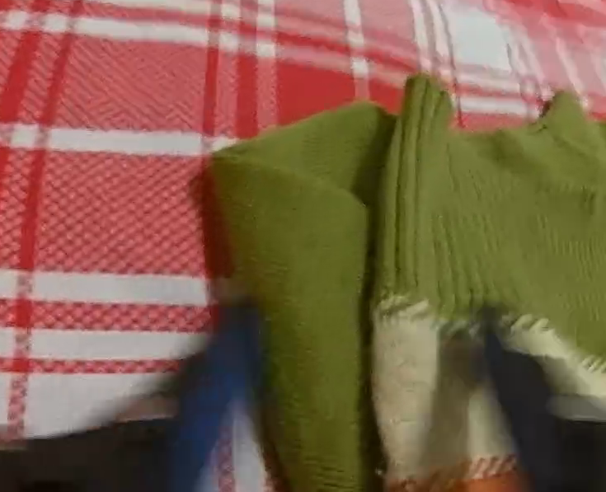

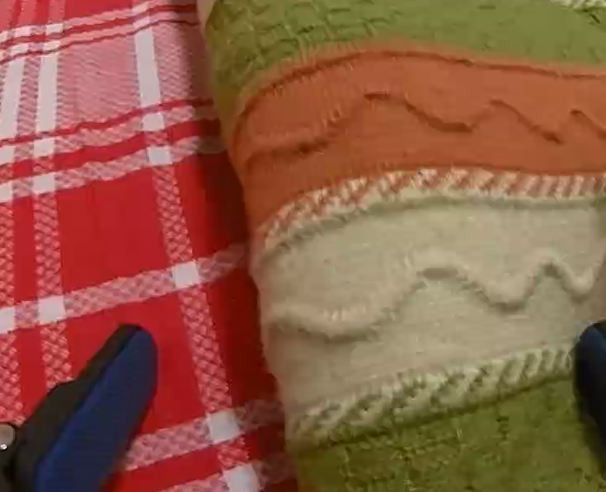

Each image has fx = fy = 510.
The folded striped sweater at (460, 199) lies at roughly 9.8 centimetres from the camera.
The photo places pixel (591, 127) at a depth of 11.9 centimetres.
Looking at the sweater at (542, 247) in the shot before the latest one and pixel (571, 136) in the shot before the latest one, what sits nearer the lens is the sweater at (542, 247) in the shot before the latest one.
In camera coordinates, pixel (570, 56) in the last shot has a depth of 13.7 centimetres.
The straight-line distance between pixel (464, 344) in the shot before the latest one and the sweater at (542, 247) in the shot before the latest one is 8.1 centimetres.
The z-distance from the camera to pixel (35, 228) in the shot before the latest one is 10.8 centimetres.
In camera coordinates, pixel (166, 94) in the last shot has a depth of 15.8 centimetres.
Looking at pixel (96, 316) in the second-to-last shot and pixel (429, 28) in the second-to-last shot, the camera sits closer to pixel (96, 316) in the second-to-last shot.
